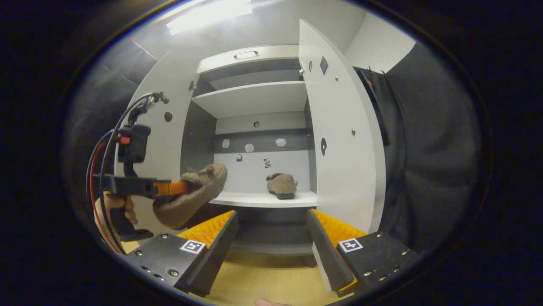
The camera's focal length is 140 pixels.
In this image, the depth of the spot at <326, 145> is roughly 26.8 centimetres.
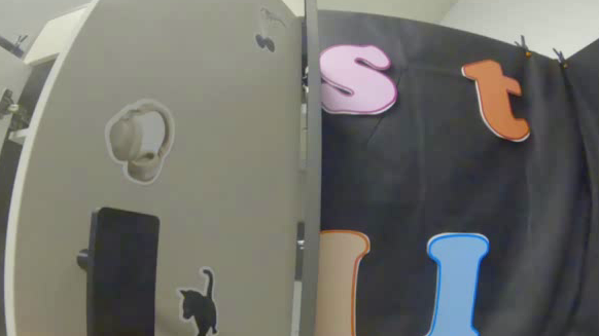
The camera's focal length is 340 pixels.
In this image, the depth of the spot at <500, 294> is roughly 60.4 centimetres.
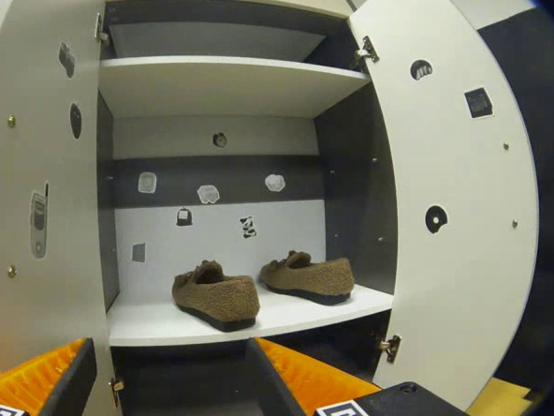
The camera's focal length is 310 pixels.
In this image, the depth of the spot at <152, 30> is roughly 46.1 centimetres.
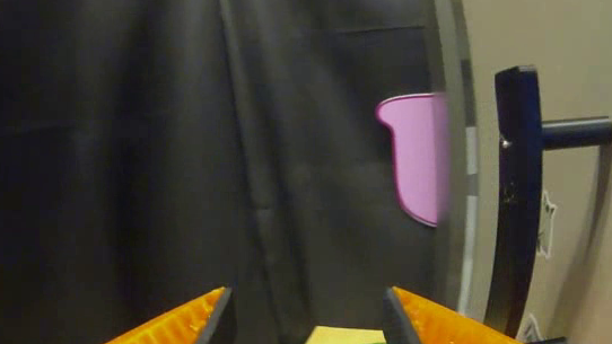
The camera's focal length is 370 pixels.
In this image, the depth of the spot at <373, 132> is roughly 64.7 centimetres.
